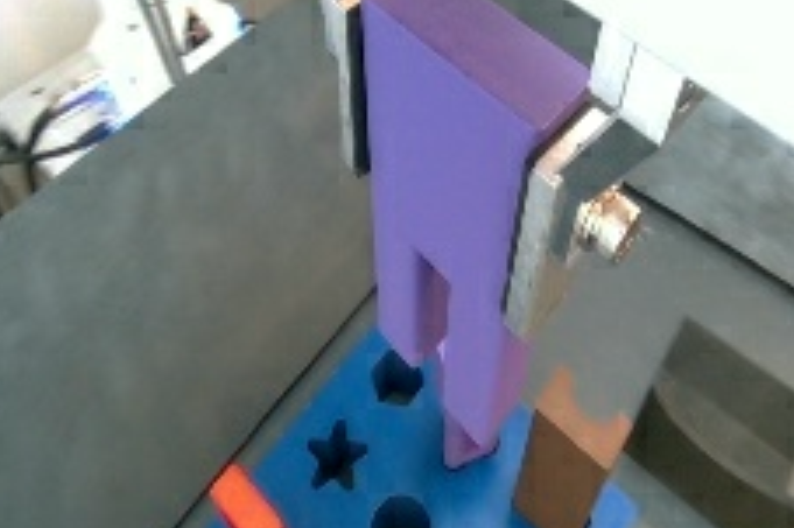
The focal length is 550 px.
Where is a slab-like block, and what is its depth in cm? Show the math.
Location: (568, 463)
Opposite edges: (529, 446), (602, 479)
Apparent size = √((602 - 529)² + (479 - 446)²) = 80 px
Actual size ≈ 4.6 cm
Depth = focal length · actual size / apparent size = 550 · 4.6 / 80 = 31.6 cm
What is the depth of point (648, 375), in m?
0.497
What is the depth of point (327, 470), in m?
0.410
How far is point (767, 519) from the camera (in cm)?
38.9
